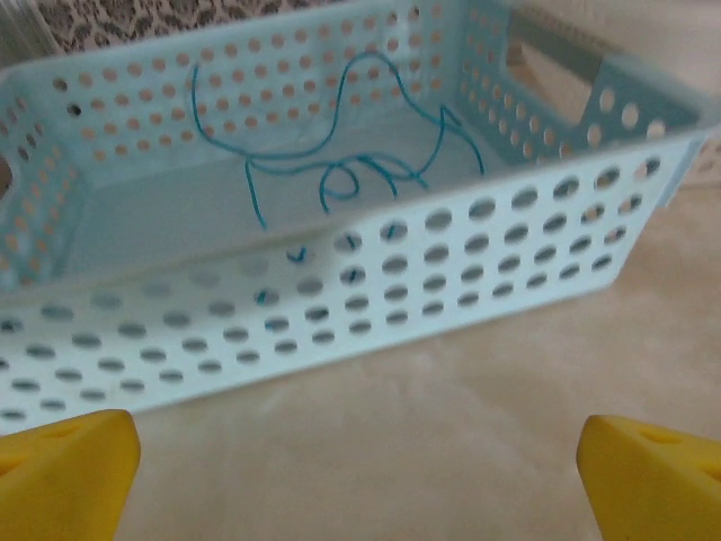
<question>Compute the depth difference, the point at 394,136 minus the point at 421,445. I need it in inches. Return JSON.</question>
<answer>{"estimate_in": 5.5}</answer>
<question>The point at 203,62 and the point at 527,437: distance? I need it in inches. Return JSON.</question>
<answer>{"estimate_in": 10.7}</answer>
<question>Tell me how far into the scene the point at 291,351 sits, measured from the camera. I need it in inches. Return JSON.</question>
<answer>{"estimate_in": 6.8}</answer>
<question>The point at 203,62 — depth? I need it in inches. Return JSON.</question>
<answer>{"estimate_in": 10.8}</answer>
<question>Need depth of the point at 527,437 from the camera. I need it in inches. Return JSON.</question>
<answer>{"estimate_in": 6.3}</answer>
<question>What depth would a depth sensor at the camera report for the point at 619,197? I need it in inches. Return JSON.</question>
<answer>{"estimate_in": 6.0}</answer>
